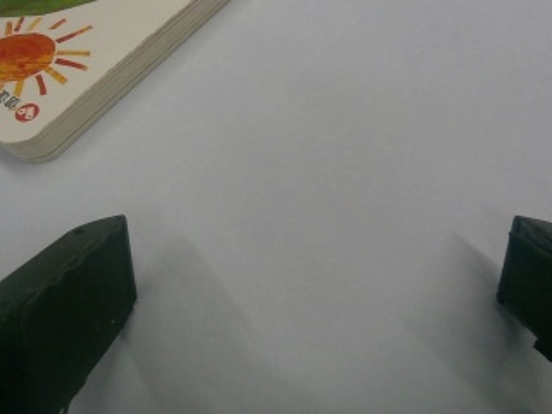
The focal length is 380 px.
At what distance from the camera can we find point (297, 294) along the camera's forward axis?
96 millimetres

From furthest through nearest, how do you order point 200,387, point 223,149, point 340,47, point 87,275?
point 340,47, point 223,149, point 200,387, point 87,275

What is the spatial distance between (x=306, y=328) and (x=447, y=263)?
0.137 feet

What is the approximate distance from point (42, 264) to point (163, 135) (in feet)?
0.216

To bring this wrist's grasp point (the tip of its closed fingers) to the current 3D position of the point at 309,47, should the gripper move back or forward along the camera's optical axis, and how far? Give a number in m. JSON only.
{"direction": "forward", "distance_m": 0.024}

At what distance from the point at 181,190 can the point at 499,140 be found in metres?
0.100

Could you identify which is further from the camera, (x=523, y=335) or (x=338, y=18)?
(x=338, y=18)

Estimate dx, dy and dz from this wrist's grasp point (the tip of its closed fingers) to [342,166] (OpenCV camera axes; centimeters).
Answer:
(0.9, -1.9, 0.1)

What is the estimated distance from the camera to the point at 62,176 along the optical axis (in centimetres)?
11.2

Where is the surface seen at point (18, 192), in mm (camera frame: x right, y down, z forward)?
(-75, -4, 110)

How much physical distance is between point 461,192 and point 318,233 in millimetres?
45

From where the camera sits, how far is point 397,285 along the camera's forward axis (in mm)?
97

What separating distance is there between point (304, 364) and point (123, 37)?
0.114m

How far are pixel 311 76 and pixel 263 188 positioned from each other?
47 mm

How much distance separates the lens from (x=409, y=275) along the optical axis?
0.098 metres

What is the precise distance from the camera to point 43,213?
0.350 ft

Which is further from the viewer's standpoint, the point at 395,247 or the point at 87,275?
the point at 395,247

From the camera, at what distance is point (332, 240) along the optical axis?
0.336 feet

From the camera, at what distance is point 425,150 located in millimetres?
116

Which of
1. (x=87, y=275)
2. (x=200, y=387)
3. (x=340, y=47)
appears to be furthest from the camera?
(x=340, y=47)

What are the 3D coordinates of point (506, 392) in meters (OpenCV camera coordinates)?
(0.053, 0.043, 0.085)

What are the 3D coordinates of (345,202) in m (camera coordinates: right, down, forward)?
(0.020, -0.001, 0.107)

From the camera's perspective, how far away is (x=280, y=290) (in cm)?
9.6

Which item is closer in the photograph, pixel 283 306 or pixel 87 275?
pixel 87 275

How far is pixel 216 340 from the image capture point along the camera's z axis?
0.297 feet

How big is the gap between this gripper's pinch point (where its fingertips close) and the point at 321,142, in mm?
27

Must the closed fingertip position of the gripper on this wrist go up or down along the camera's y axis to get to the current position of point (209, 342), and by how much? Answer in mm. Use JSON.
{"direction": "down", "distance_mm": 26}
